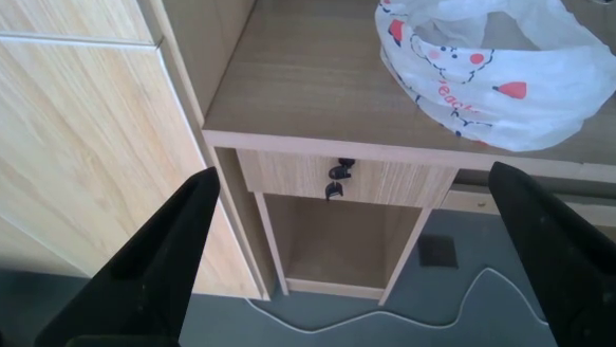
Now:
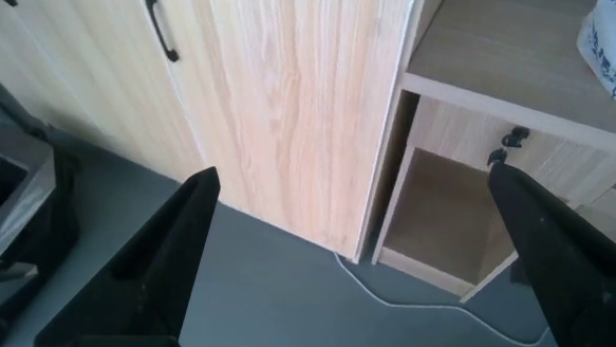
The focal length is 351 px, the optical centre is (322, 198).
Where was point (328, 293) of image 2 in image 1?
[245, 342]
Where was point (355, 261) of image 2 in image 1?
[266, 299]
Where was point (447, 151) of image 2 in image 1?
[289, 191]
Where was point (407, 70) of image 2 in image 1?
[203, 127]
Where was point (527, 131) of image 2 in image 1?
[351, 160]
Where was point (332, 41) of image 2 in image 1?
[105, 115]
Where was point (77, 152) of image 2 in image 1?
out of view
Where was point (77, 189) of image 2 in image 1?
out of view
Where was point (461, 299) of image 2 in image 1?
[379, 302]
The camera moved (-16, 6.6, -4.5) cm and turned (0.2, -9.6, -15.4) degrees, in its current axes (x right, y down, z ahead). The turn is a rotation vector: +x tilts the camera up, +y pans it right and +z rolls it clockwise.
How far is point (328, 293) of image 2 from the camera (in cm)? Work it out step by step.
In image 1: (245, 342)
Lens distortion: small
Corrected for the turn = (245, 342) rotated by (-0.2, 9.6, 15.4) degrees = (270, 322)
Shift in x = 270 - 328 = -58 px
Pixels from centre = 270 - 322 = -52 px
Depth = (focal length * move right - pixels from centre * move ahead) / shift = (351 * (-16) - (-52) * (-4.5)) / (-58) = (-5616 - 234) / (-58) = -5850 / (-58) = 100.9 cm
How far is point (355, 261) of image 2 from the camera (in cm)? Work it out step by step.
In image 1: (266, 299)
Lens distortion: small
Corrected for the turn = (266, 299) rotated by (-0.2, 9.6, 15.4) degrees = (300, 288)
Shift in x = 300 - 355 = -55 px
Pixels from centre = 300 - 322 = -22 px
Depth = (focal length * move right - pixels from centre * move ahead) / shift = (351 * (-16) - (-22) * (-4.5)) / (-55) = (-5616 - 99) / (-55) = -5715 / (-55) = 103.9 cm
